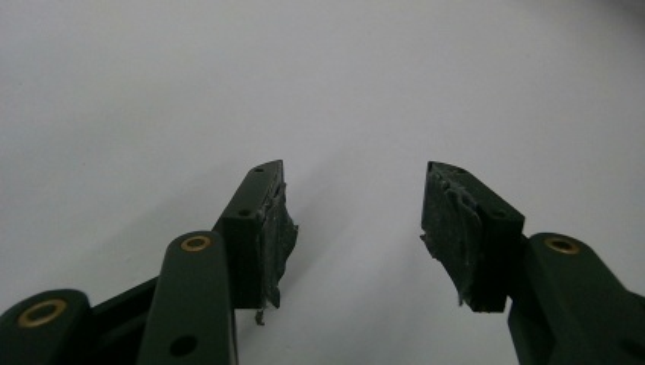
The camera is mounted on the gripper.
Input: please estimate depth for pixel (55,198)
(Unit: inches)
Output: 4.7 in
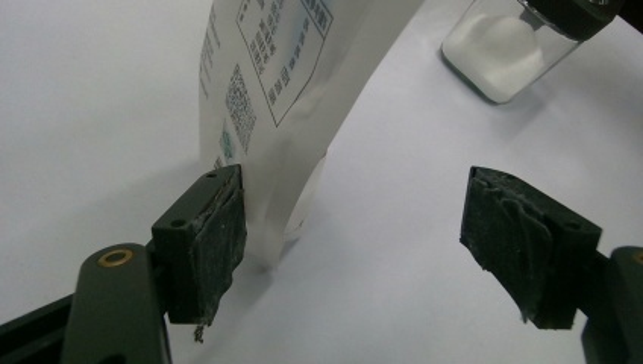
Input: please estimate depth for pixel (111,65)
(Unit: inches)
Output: 6.5 in
